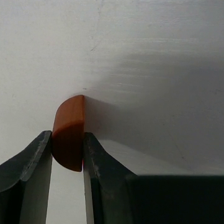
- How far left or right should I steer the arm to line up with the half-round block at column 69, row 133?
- Right 0.1 centimetres
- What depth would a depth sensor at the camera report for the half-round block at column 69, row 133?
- Around 13.3 centimetres
